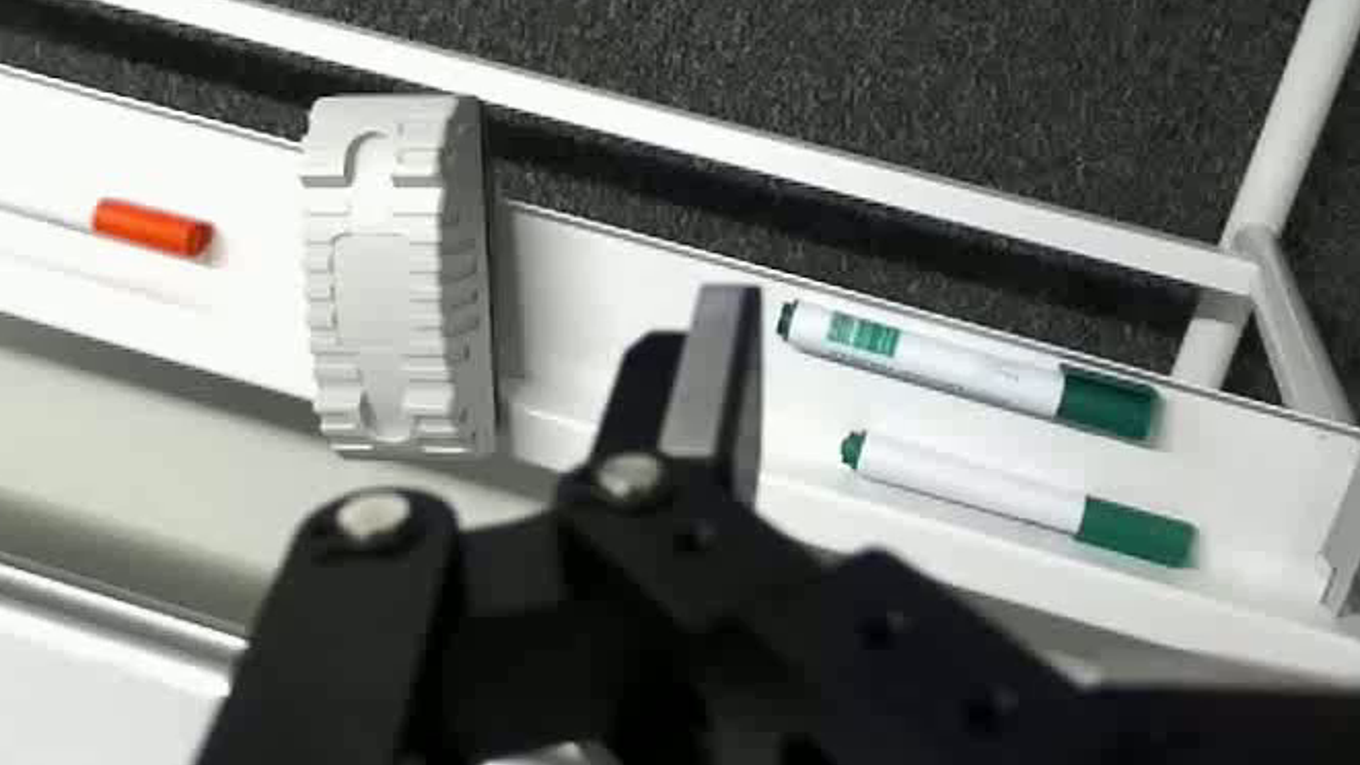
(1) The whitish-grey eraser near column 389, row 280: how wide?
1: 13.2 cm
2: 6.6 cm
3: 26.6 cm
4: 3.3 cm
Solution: 2: 6.6 cm
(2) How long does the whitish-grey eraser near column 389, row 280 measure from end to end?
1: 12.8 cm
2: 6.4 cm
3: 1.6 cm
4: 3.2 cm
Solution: 1: 12.8 cm
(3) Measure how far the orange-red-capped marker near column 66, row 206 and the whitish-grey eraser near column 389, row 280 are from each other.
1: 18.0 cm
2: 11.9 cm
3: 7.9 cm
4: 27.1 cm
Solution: 1: 18.0 cm
